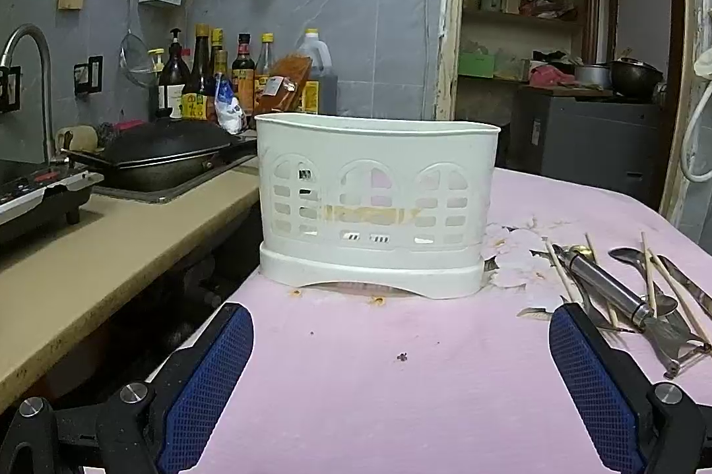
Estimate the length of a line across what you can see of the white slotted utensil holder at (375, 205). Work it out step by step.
Actual size: about 17.6 cm
Edge pixels: (261, 200), (488, 212)
Size in the image = sqrt((488 - 261)^2 + (212 - 200)^2) = 227 px
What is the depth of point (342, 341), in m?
0.246
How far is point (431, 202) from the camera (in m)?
0.288
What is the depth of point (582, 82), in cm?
153.0
